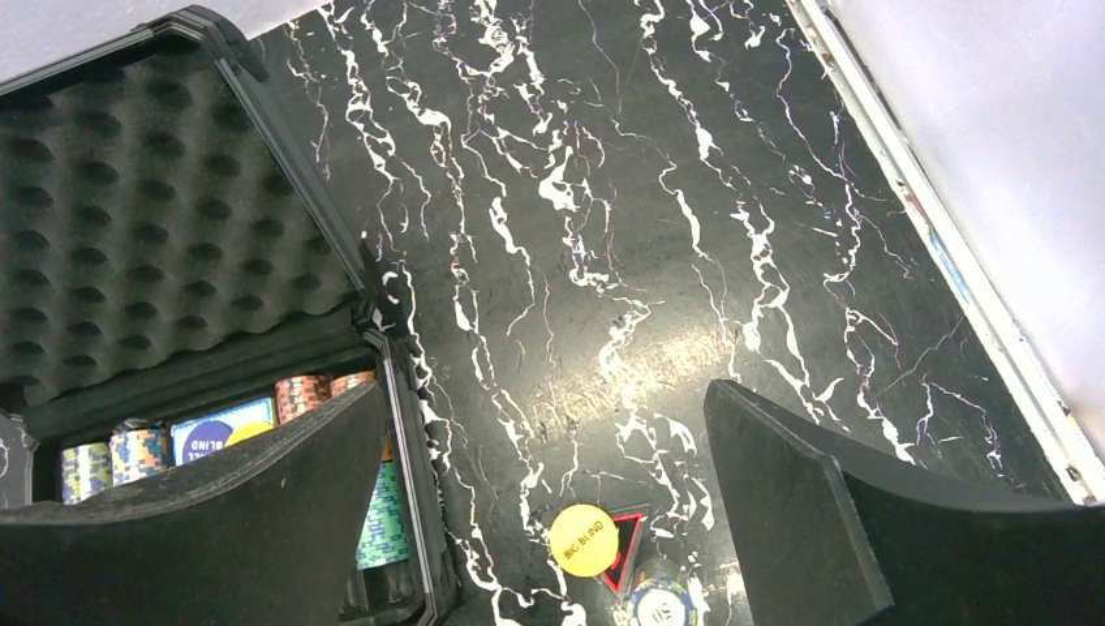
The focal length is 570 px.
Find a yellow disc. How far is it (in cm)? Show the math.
Location: (581, 534)
Endpoints: (583, 505), (583, 577)
Size in pixels = 577 - 505 = 72 px
Actual size ≈ 4.8 cm
Distance = focal length × actual size / size in pixels = 570 × 4.8 / 72 = 38.0 cm
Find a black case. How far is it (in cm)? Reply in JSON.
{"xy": [177, 303], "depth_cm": 41.7}
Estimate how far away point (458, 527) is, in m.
0.43
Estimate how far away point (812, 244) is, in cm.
42.4
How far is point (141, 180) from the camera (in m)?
0.36
